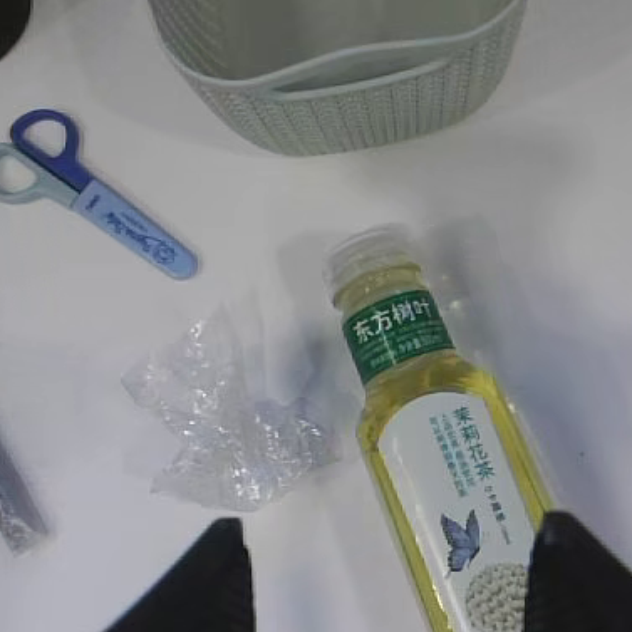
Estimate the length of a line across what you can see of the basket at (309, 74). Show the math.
True size ≈ 13.5 cm
Edge pixels: (183, 75), (502, 75)
Size in the image = 502 - 183 = 319 px
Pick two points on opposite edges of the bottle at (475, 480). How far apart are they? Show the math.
True size ≈ 5.9 cm
Edge pixels: (387, 514), (533, 459)
Size in the image = sqrt((533 - 387)^2 + (514 - 459)^2) = 156 px
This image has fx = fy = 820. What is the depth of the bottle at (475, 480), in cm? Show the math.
Depth = focal length * true size / size in the image = 820 * 5.9 / 156 = 31.0 cm
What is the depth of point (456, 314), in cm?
37.6
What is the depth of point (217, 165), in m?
0.403
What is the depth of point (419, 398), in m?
0.307
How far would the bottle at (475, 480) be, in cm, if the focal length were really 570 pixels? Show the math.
Depth = focal length * true size / size in the image = 570 * 5.9 / 156 = 21.6 cm
